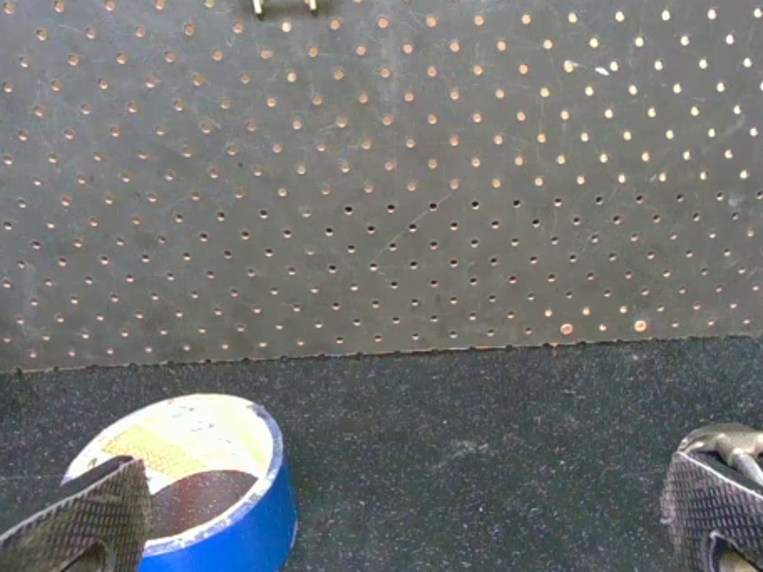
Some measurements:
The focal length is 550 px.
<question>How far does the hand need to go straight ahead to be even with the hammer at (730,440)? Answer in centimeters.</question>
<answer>Roughly 14 centimeters.</answer>
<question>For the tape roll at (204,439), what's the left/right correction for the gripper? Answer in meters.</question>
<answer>Left: 0.11 meters.</answer>
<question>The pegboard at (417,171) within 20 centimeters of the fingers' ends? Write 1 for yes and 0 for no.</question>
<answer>0</answer>
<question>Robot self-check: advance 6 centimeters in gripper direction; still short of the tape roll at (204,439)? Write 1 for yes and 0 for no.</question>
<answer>1</answer>
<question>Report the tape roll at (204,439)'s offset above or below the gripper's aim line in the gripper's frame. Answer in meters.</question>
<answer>Down: 0.13 meters.</answer>
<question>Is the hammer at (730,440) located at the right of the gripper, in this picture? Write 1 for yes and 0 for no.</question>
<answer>1</answer>
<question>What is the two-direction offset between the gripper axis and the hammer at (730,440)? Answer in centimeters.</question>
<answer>Right: 16 centimeters / down: 13 centimeters.</answer>
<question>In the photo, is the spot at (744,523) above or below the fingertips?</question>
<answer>Below.</answer>
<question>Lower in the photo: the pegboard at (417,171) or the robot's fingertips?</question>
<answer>The robot's fingertips.</answer>
